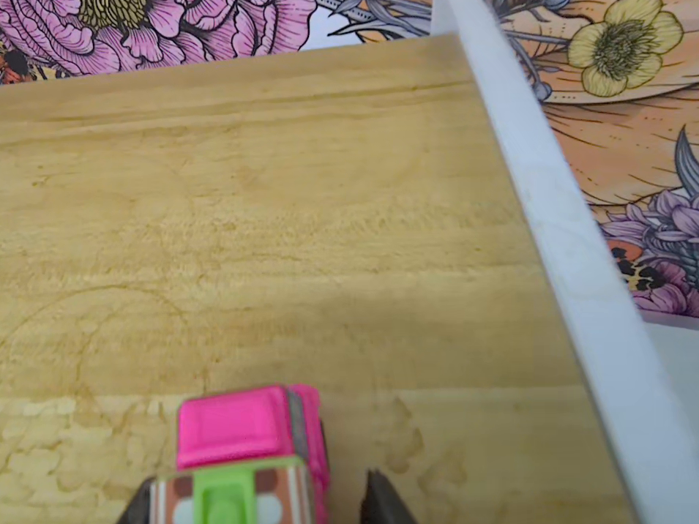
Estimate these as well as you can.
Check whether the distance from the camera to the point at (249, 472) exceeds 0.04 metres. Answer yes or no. yes
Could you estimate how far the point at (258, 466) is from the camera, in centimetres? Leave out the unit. 7.9
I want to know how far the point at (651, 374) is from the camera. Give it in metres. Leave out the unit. 0.094
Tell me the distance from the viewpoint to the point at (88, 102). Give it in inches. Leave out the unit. 7.3
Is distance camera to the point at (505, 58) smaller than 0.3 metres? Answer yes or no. yes
